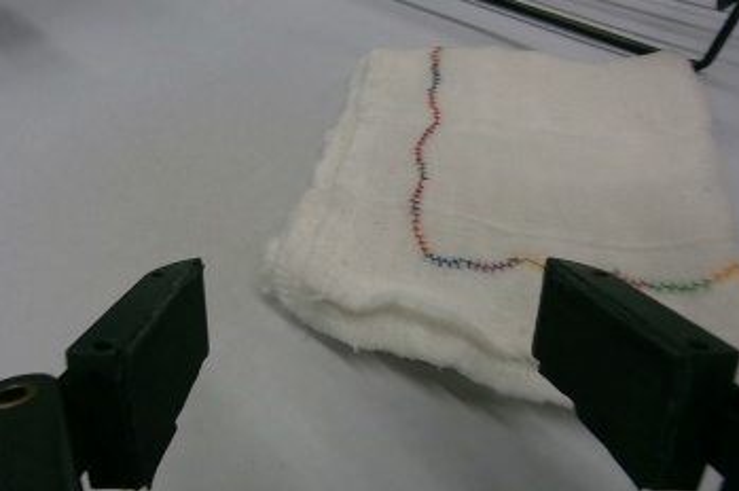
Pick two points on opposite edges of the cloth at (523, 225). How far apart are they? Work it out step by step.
Physical size ≈ 13.5 cm
Edge pixels: (292, 220), (732, 231)
Apparent size = sqrt((732 - 292)^2 + (231 - 220)^2) = 440 px
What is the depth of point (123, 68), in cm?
26.7
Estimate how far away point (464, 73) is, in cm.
19.2
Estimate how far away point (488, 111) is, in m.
0.177
